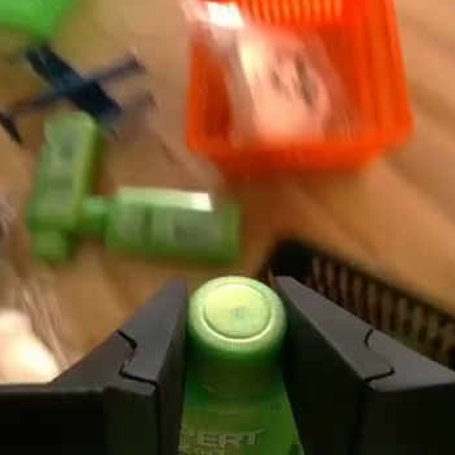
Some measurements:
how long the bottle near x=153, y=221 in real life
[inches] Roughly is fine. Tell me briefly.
4 inches or so.

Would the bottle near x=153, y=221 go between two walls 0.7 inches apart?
No

